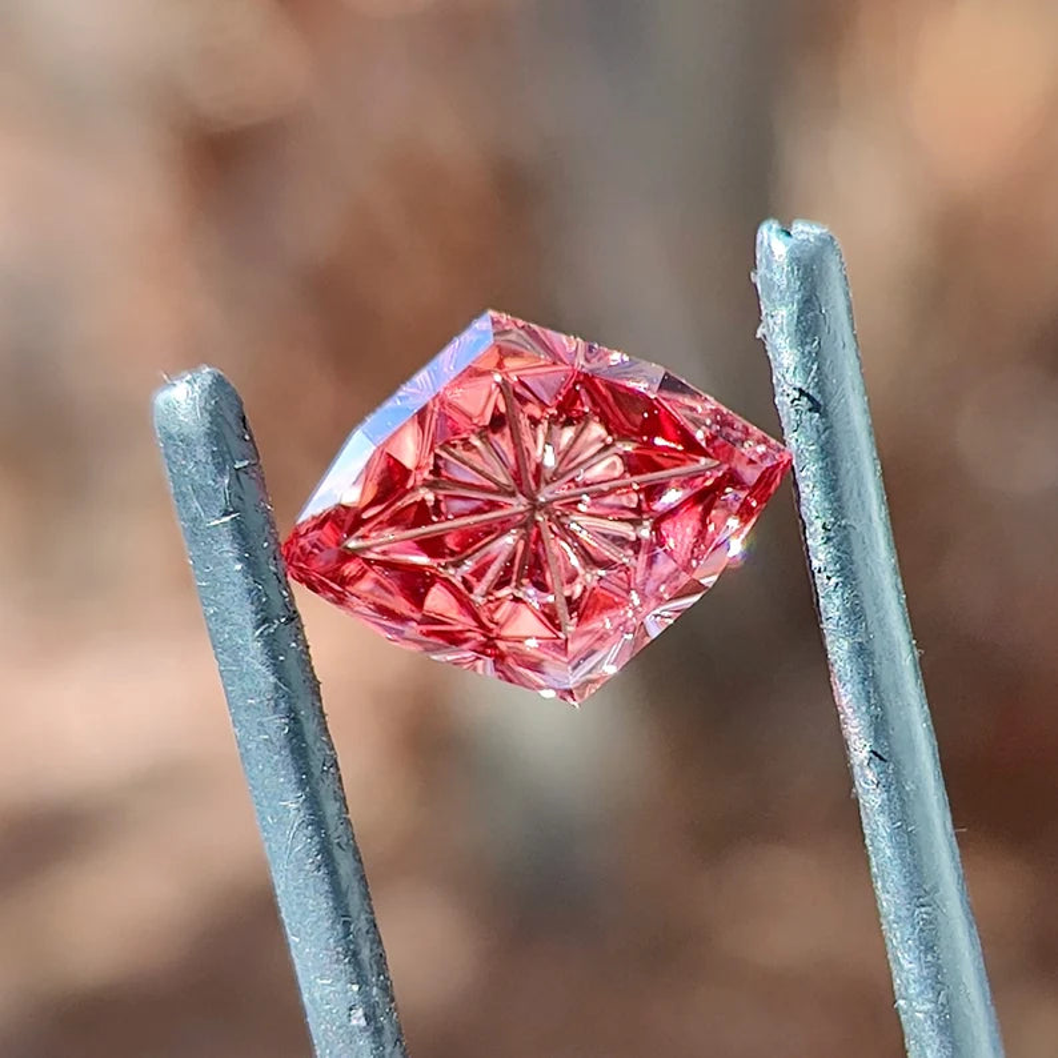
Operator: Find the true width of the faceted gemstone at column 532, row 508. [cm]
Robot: 0.8 centimeters
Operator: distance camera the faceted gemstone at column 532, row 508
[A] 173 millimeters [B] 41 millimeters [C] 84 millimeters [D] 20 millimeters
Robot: [B] 41 millimeters
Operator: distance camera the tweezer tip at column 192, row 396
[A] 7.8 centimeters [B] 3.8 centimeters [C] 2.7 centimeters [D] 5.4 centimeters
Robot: [B] 3.8 centimeters
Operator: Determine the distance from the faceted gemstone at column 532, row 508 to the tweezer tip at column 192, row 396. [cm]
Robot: 0.8 centimeters
